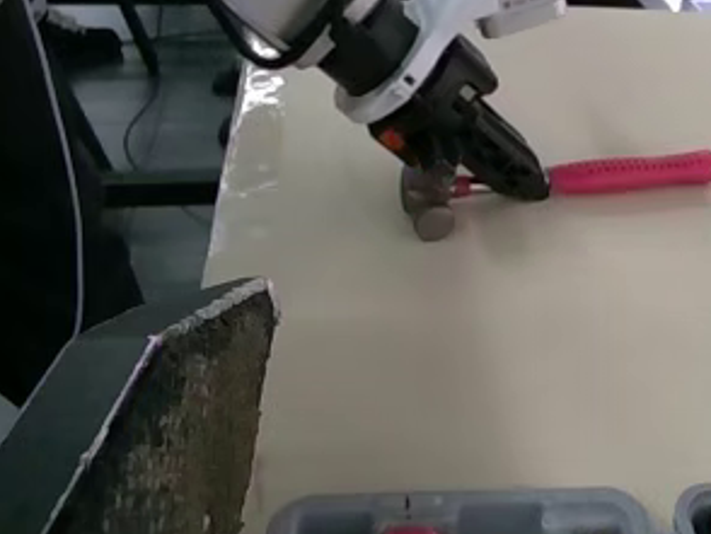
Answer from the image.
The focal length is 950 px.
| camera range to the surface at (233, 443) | 4 inches. |
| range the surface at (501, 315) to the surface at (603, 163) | 5 inches. |
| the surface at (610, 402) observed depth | 14 inches. |
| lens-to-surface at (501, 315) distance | 16 inches. |
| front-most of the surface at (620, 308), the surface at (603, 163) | The surface at (620, 308). |
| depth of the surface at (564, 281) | 17 inches. |
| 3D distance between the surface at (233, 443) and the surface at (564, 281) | 14 inches. |
